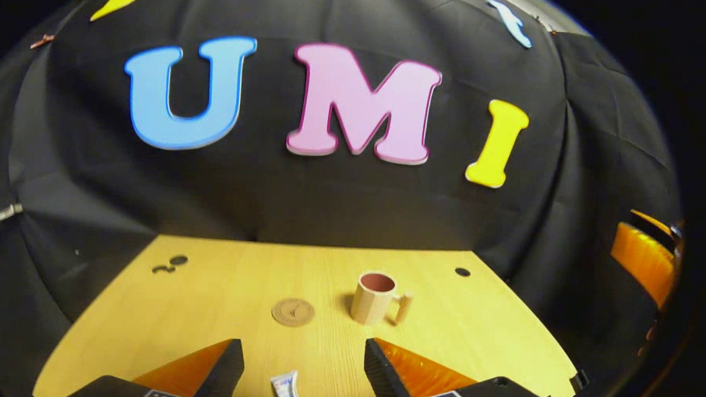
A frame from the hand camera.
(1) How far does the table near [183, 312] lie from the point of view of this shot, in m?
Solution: 0.364m
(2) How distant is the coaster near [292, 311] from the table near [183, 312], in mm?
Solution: 233mm
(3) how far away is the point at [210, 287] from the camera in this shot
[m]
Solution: 0.461m
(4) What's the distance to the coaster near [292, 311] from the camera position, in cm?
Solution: 45.2cm
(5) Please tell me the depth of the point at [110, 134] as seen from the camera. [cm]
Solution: 39.9cm
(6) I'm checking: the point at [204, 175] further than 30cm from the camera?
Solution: yes
